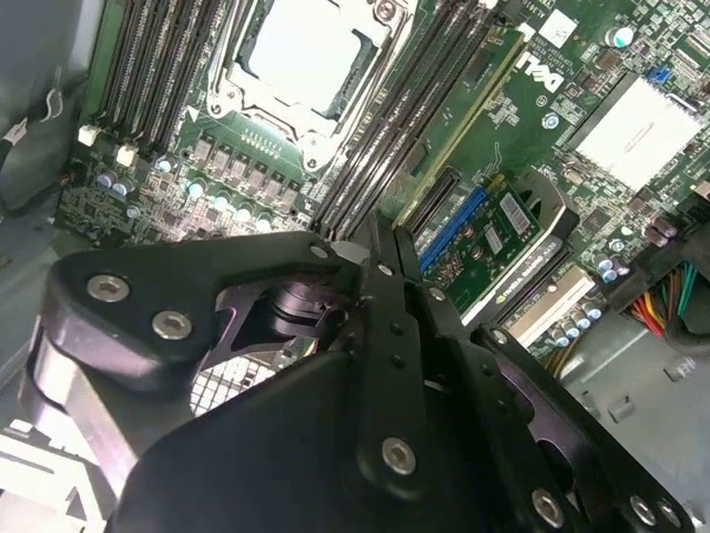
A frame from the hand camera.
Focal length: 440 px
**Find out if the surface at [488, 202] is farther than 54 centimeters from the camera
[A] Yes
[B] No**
B

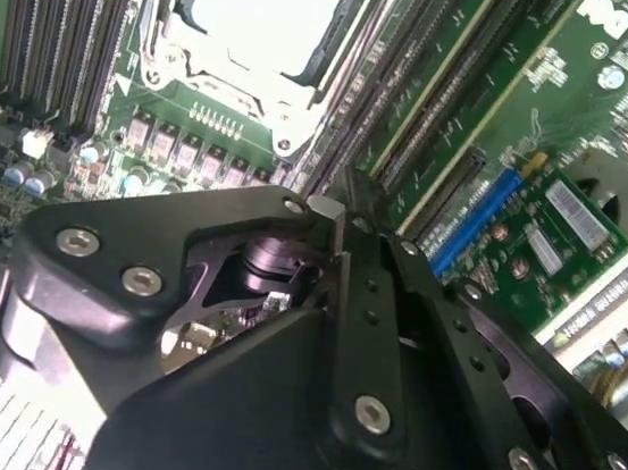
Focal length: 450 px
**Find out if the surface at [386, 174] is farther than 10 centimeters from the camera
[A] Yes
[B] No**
A

